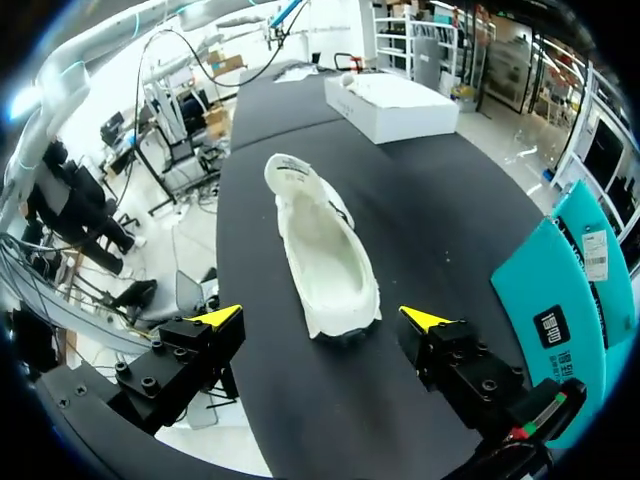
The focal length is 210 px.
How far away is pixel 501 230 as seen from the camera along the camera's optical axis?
0.30 metres

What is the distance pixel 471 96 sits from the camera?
2122 millimetres

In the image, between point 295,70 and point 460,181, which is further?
point 295,70

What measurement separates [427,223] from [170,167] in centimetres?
203.1

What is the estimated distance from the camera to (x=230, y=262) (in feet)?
1.08

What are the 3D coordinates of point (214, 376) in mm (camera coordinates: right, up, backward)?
(-46, -60, -67)

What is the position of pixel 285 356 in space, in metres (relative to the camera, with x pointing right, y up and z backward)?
(-0.047, -0.155, -0.239)

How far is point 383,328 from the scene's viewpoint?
24.5 centimetres

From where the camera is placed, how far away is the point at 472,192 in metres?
0.36

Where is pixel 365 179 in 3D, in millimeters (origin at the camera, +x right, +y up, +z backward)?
(87, 112, -405)

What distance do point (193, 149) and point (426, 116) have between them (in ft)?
5.99

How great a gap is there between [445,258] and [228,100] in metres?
4.71

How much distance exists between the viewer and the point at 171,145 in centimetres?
145.4

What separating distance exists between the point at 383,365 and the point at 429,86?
149.56 inches

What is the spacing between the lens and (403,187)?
0.38 m

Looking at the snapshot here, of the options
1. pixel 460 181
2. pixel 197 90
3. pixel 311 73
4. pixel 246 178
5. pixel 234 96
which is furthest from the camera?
pixel 234 96

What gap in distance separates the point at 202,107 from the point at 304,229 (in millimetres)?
4289

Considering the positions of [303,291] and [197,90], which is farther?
[197,90]

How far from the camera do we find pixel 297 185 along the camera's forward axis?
0.698 feet

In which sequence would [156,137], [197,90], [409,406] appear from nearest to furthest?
[409,406], [156,137], [197,90]

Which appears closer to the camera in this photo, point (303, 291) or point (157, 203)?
point (303, 291)

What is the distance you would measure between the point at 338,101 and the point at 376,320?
63.7cm

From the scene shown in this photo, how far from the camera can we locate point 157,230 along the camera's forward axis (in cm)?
152.7
